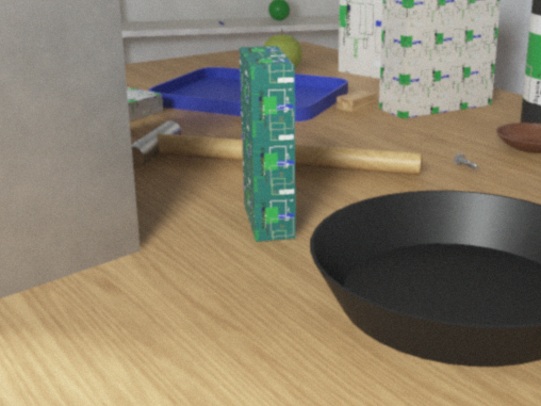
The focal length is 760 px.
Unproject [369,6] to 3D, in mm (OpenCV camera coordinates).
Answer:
(169, -336, 1294)

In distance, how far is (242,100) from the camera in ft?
2.41

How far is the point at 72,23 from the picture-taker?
0.59 metres

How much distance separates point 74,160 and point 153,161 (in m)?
0.30

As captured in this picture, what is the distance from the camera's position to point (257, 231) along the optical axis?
70.2cm

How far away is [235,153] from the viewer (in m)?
0.91

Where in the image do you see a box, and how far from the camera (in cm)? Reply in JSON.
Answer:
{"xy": [268, 141], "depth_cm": 67.1}

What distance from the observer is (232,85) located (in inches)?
50.11

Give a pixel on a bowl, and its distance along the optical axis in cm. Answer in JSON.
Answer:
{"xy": [534, 135], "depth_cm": 97.7}

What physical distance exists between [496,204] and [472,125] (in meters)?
0.39

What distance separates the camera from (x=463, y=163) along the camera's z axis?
2.895ft

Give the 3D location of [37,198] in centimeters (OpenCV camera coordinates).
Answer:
(-18.3, -0.4, 61.5)

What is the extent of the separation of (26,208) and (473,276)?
36.3 centimetres

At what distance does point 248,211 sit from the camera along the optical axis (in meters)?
0.75

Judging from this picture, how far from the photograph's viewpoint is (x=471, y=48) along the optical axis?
1.09 meters
